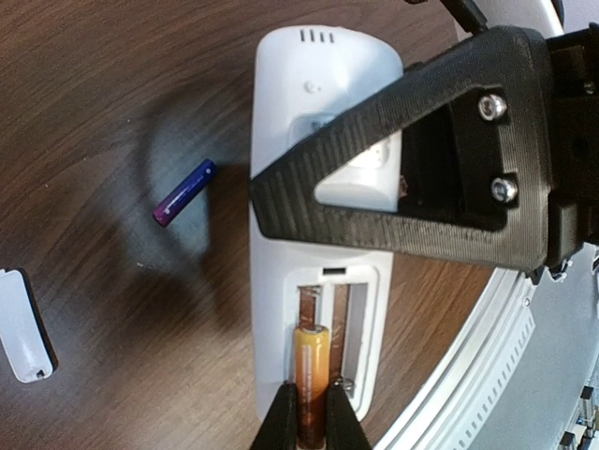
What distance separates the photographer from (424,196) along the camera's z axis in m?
0.104

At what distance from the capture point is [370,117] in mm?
68

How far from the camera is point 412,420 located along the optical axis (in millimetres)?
225

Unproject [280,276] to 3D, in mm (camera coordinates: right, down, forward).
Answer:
(-7, 11, 85)

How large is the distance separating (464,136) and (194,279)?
14.7cm

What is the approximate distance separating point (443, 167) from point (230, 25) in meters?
0.178

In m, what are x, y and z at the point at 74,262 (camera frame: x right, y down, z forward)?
(-0.124, 0.015, 0.136)

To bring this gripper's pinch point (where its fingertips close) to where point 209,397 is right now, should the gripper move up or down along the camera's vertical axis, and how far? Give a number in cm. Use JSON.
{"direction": "down", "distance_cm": 4.2}

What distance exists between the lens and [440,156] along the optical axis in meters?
0.093

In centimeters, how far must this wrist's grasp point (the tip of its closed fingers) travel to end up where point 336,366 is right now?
1.5

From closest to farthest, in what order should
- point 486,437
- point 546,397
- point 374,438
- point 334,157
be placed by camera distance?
point 334,157, point 374,438, point 486,437, point 546,397

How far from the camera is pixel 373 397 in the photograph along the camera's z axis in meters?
0.209

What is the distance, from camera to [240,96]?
18.1cm

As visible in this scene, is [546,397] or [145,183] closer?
[145,183]

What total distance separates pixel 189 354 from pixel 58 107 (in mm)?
163

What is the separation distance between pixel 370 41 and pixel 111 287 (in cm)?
16.2

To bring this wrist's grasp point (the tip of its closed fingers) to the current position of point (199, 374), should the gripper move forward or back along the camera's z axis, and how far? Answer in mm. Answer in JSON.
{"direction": "forward", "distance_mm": 68}

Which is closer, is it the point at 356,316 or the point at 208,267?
the point at 356,316

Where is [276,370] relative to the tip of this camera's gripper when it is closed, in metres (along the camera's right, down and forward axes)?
(-0.011, -0.011, -0.001)

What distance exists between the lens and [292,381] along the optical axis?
92 mm

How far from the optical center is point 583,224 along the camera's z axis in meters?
0.066

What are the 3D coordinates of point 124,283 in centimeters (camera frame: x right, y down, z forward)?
(-9.8, 2.6, 14.8)

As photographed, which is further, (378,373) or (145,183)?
(378,373)

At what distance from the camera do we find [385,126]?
2.68 inches

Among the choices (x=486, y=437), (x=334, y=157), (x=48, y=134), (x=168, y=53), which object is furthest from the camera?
(x=486, y=437)

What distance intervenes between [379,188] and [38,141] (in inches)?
7.16

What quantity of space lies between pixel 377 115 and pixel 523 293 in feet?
1.144
